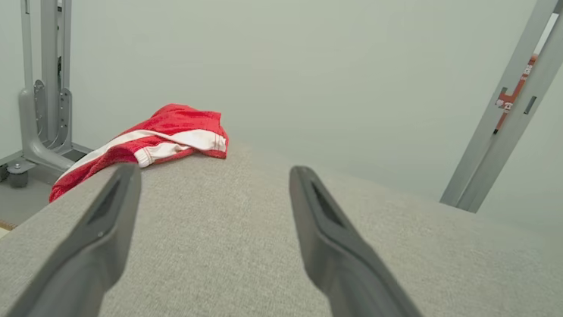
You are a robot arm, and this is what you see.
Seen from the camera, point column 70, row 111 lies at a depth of 97 centimeters.
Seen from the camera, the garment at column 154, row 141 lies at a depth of 48 centimeters.
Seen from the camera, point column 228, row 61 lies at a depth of 84 centimeters.
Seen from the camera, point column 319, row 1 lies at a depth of 77 centimeters.
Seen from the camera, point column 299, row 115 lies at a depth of 86 centimeters.
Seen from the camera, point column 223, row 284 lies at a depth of 30 centimeters.
